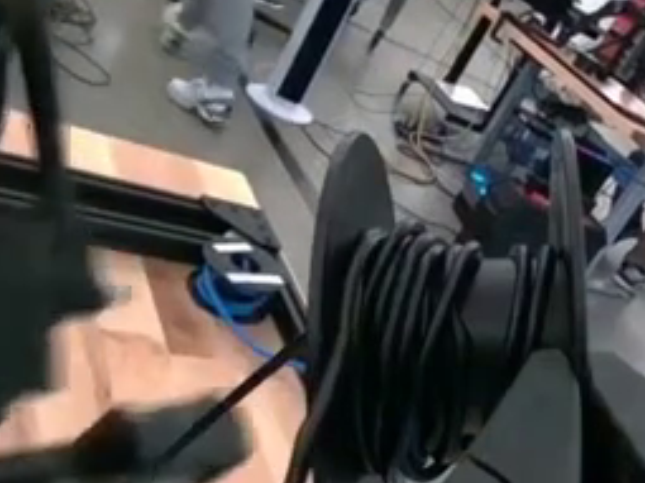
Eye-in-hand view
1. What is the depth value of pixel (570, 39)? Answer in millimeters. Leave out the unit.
3582
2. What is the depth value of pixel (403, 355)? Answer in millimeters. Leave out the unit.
121
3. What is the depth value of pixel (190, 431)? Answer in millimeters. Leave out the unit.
219
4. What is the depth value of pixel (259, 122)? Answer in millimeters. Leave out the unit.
3342
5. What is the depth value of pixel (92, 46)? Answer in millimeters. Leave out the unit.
3158
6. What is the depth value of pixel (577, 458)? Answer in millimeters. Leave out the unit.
71
